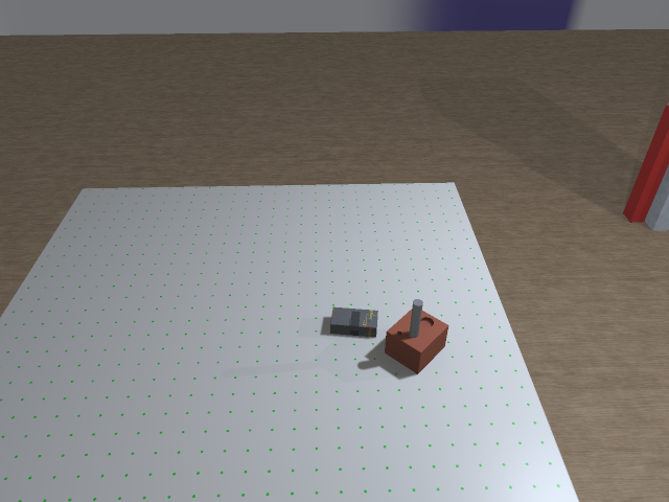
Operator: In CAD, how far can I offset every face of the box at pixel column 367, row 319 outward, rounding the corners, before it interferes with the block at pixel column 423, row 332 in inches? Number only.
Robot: 1.0
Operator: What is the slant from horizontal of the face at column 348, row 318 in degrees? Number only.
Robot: 0
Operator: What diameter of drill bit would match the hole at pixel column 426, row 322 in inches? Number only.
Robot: 0.8
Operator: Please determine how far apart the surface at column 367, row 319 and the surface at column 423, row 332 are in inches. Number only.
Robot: 3.5
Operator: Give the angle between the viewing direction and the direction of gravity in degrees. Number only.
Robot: 52
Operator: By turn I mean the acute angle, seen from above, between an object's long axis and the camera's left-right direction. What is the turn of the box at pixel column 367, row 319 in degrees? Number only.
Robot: 6
